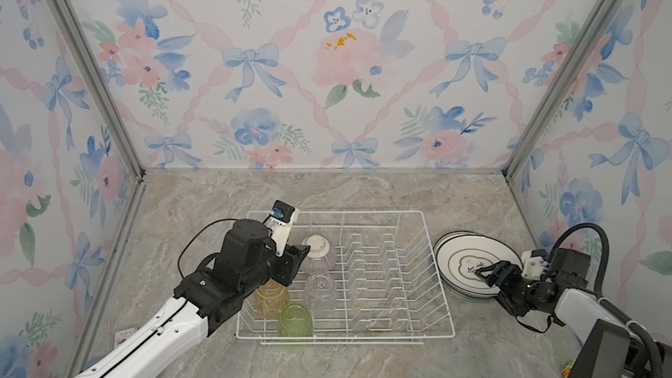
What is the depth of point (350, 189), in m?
1.19
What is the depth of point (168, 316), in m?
0.51
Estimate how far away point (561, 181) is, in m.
1.04
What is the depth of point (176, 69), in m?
1.00
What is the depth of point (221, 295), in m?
0.56
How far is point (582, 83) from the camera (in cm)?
96.4
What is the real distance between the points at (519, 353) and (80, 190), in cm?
110.7
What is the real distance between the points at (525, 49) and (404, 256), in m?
0.59
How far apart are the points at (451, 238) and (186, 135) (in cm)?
81.0
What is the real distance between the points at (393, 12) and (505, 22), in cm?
26.5
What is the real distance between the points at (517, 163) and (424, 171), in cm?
27.9
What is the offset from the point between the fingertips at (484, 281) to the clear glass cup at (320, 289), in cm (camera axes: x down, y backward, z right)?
0.4, 6.6, -39.0
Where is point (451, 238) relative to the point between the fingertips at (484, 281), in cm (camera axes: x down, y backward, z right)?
-9.5, -10.5, -3.7
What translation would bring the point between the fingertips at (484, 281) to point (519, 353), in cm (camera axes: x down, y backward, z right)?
15.3, 4.6, 5.8
